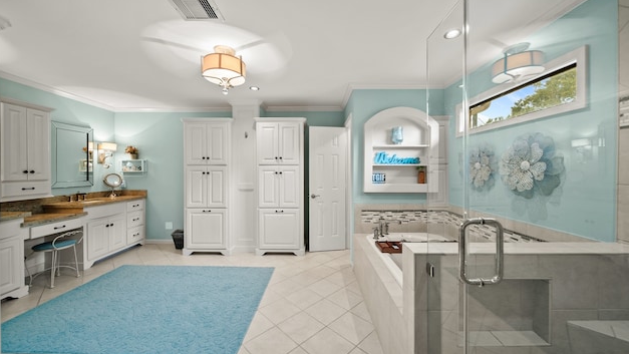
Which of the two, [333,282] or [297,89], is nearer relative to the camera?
[333,282]

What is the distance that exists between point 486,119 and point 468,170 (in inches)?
8.8

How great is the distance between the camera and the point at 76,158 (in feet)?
12.1

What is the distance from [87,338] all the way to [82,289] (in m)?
1.14

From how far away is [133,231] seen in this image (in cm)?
400

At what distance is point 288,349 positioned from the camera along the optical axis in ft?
5.69

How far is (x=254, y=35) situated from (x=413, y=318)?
2.33 meters

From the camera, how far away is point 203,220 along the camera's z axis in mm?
3784

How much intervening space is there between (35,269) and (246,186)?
9.05 feet

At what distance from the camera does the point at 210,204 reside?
149 inches

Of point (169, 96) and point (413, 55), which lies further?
point (169, 96)

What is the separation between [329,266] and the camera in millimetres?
3275

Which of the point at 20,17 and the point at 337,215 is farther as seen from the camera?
the point at 337,215

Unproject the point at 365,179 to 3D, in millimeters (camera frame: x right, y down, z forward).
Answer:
(673, 24, 3090)

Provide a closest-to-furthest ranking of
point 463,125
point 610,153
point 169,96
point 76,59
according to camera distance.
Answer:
point 610,153 < point 463,125 < point 76,59 < point 169,96

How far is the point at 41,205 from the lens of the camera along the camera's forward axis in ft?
10.3

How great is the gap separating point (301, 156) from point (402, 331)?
275cm

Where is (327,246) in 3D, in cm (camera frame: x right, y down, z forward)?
(21, 113, 386)

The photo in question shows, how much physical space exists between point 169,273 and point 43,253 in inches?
66.2

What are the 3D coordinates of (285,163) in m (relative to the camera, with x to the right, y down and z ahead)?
(-0.46, -0.21, 3.70)

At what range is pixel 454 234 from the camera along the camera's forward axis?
1.06 m

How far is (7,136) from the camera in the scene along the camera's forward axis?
250 centimetres

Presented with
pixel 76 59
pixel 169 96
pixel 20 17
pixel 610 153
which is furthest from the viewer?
pixel 169 96
